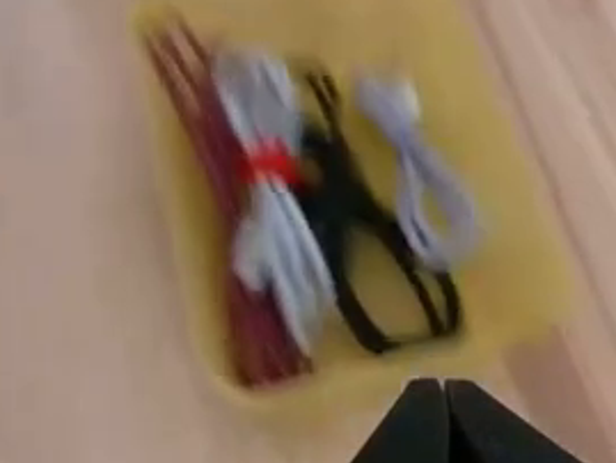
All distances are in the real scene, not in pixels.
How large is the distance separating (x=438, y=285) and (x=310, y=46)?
0.474 ft

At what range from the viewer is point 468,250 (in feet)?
0.986

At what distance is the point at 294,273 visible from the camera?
0.935 feet

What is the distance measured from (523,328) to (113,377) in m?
0.172

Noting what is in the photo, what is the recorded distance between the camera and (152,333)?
1.016 ft

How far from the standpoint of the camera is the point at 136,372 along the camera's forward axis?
0.991ft

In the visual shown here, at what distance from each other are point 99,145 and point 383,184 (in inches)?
5.19

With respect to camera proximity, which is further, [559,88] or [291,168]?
[559,88]

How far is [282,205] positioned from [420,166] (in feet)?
0.215

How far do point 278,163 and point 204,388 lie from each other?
9.5 cm

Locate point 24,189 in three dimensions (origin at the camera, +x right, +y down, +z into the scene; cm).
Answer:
(-12.5, -1.8, 34.0)

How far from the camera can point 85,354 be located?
0.306 meters

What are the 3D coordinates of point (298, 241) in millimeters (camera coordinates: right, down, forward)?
(-3, 4, 288)

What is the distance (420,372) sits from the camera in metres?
0.297

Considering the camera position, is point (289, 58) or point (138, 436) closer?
point (138, 436)

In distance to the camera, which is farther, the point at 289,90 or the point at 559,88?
the point at 559,88

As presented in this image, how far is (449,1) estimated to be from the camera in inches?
15.51

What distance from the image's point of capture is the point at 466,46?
1.244ft

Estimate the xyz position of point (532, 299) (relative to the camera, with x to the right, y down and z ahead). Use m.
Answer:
(0.099, 0.030, 0.315)

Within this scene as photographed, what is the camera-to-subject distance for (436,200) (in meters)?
0.313

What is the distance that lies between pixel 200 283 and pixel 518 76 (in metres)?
0.191
